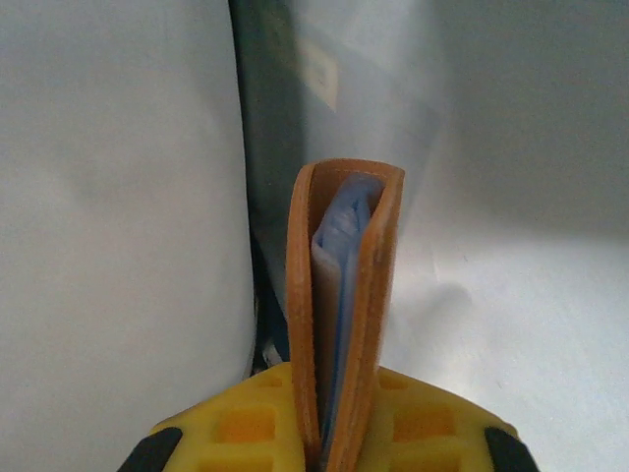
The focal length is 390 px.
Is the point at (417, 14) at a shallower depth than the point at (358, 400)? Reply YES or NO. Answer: NO
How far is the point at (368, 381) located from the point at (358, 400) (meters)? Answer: Between the point at (368, 381) and the point at (358, 400), the distance is 0.004 metres.
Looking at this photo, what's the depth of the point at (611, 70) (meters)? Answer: The point at (611, 70) lies at roughly 0.090 metres from the camera.
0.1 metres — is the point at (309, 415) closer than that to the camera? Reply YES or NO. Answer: YES
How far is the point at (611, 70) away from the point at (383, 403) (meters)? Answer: The direct distance between the point at (611, 70) and the point at (383, 403) works out to 0.093 metres.
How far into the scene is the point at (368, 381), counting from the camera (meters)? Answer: From the lens, the point at (368, 381) is about 0.066 metres away.
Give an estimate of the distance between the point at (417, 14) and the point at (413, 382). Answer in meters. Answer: The estimated distance from the point at (413, 382) to the point at (417, 14) is 0.121 metres.
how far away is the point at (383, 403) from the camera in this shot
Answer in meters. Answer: The camera sees the point at (383, 403) at a depth of 0.072 metres.
